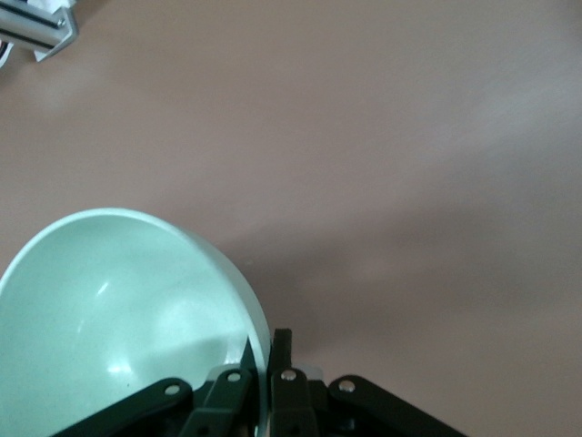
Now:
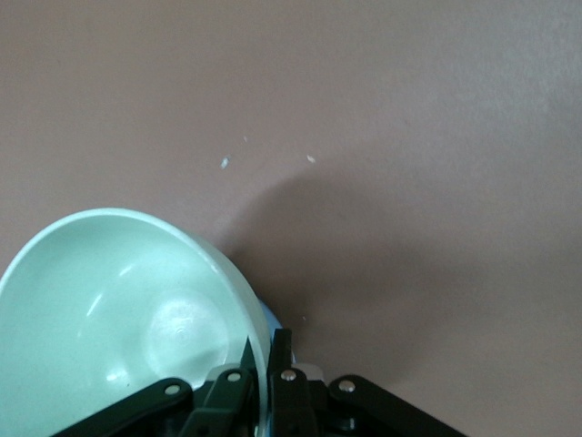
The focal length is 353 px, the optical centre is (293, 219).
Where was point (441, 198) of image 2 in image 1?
[304, 292]
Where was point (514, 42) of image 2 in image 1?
[341, 226]
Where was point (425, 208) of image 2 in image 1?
[297, 296]
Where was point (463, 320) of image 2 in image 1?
[310, 352]
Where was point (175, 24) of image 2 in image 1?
[183, 169]
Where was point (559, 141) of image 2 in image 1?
[356, 278]
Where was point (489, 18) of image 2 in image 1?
[332, 211]
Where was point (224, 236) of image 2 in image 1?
hidden
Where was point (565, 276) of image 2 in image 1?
[354, 340]
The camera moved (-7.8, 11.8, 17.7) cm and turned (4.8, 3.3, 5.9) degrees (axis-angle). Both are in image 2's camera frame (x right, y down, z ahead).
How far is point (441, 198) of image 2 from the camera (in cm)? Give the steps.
Same point in image 1: (304, 292)
Lens distortion: small
Corrected for the turn = (304, 292) rotated by (-4.8, -3.3, -5.9) degrees = (293, 323)
Shift in x = 293 - 441 = -148 px
Pixels from centre = 293 - 293 = 0 px
Depth = (focal length * move right - pixels from centre * move ahead) / shift = (353 * (-7.8) - 0 * 17.7) / (-148) = (-2753.4 - 0) / (-148) = -2753.4 / (-148) = 18.6 cm
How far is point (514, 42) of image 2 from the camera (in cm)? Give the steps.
Same point in image 1: (341, 226)
Lens distortion: small
Corrected for the turn = (341, 226) rotated by (-4.8, -3.3, -5.9) degrees = (323, 252)
Shift in y = 252 - 42 = 210 px
Pixels from centre = 252 - 219 = 33 px
Depth = (focal length * move down - pixels from centre * move ahead) / shift = (353 * 11.8 - 33 * 17.7) / 210 = (4165.4 - 584.1) / 210 = 3581.3 / 210 = 17.1 cm
